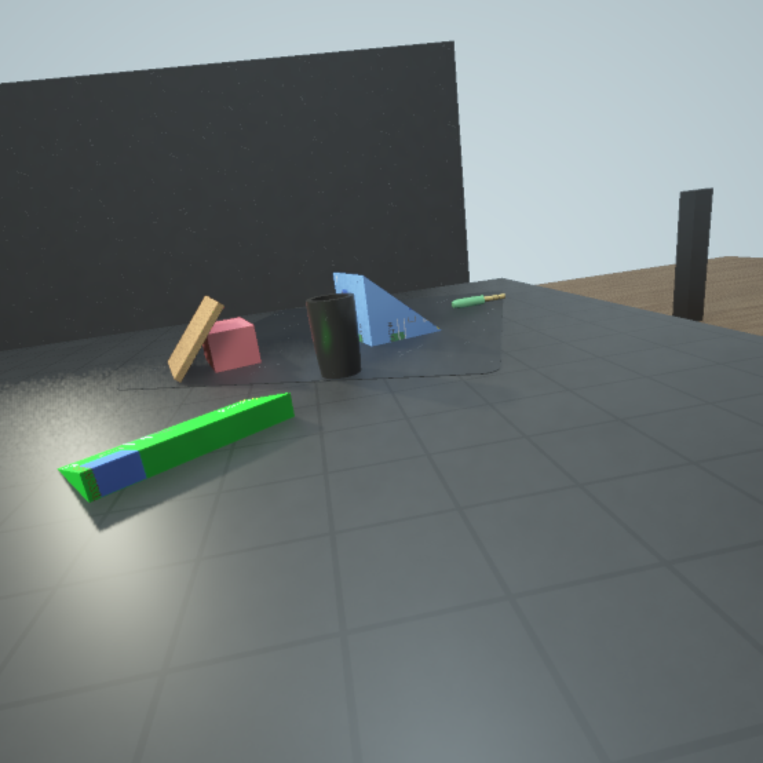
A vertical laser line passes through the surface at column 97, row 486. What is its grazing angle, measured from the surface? 0 deg.
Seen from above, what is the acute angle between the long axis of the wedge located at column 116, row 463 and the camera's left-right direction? 45 deg.
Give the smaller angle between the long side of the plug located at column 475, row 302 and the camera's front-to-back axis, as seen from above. 79 deg.
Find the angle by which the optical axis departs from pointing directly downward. 72 deg.
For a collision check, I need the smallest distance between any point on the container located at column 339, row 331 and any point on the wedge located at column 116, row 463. 6.4 cm.
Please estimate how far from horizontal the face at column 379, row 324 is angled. 90 deg.
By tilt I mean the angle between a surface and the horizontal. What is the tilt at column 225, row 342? 90 deg.
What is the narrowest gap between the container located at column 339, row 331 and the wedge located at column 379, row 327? 6.4 cm.
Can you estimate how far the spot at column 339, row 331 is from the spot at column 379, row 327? 10.9 cm.
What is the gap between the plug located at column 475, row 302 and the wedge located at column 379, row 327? 7.2 cm.
